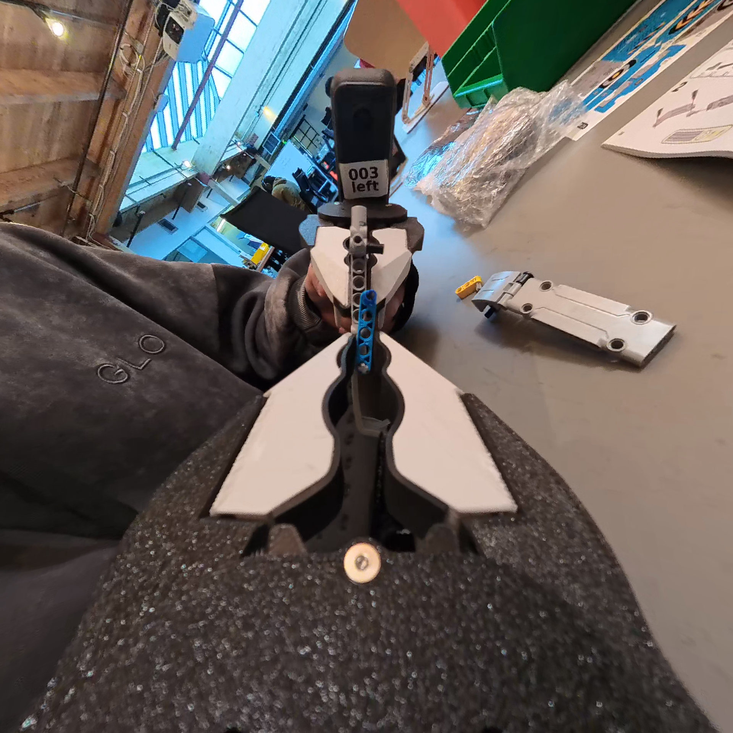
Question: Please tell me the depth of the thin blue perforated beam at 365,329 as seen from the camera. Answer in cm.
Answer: That's 14.0 centimetres.

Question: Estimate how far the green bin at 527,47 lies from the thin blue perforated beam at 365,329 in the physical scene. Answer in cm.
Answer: Estimated: 44.2 centimetres.

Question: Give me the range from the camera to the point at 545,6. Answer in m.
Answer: Somewhere near 0.329 metres.

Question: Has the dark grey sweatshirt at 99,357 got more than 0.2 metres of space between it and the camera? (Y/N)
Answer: Y.

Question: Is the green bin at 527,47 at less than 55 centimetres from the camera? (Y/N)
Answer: Y.

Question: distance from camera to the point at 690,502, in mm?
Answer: 108 millimetres.

